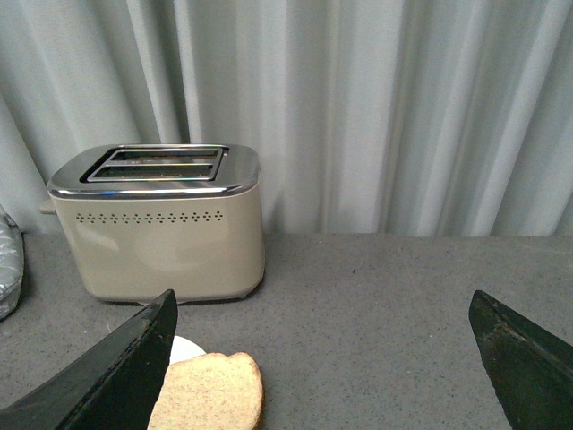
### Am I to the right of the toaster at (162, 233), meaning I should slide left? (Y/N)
Y.

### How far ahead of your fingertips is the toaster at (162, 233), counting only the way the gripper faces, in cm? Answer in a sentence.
Along the tool axis, the toaster at (162, 233) sits beyond the tool tip by 28.3cm.

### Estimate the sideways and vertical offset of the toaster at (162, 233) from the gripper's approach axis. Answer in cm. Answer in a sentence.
To line the gripper up with the toaster at (162, 233) in its own frame, it should move 15.7cm left and 15.8cm down.

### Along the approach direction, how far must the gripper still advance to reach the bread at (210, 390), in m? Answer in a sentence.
Depth-wise, along the approach, the bread at (210, 390) lies in front of the fingers by 0.146m.

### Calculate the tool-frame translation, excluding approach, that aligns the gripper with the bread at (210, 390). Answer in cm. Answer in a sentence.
In the end effector's frame, pointing the fingers straight at the bread at (210, 390) calls for a shift of 8.5cm left and 25.7cm down.

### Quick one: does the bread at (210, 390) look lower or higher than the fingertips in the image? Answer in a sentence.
The bread at (210, 390) is lower in the image.

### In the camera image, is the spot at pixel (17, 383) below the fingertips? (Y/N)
Y.

